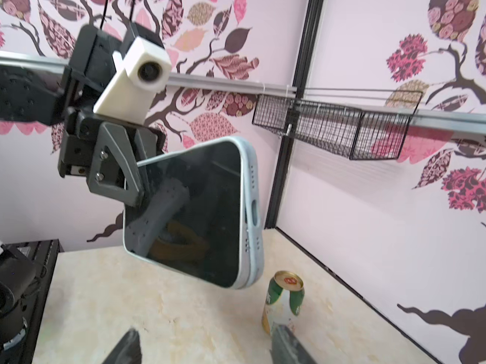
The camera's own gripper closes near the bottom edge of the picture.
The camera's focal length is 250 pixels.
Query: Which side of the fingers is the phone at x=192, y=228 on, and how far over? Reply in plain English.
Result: With respect to the gripper tips, the lateral displacement of the phone at x=192, y=228 is 1.0 cm left.
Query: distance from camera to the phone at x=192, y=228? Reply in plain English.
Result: The phone at x=192, y=228 appears at a camera distance of 15.0 cm.
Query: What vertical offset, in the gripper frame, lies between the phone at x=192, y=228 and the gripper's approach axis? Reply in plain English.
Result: The gripper's vertical error to the phone at x=192, y=228, expressed in its own frame, is 0.7 cm up.
